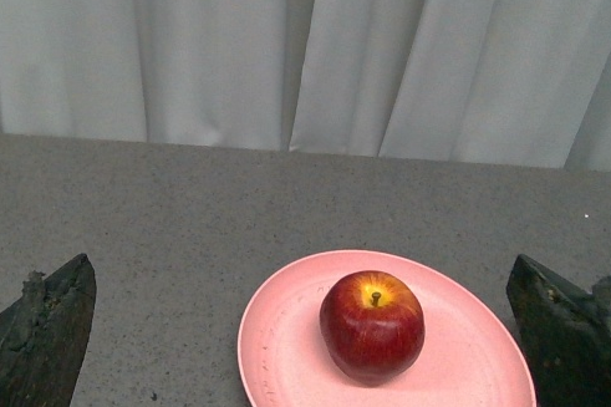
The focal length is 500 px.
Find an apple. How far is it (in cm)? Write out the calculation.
Pixel: (371, 315)
Endpoints: (347, 275), (397, 374)
Size in pixels = √((397 - 347)² + (374 - 275)²) = 111 px
True size ≈ 8.0 cm
Depth = focal length × true size / size in pixels = 500 × 8.0 / 111 = 36.0 cm
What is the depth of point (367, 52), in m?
0.624
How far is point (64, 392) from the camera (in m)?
0.086
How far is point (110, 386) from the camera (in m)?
0.383
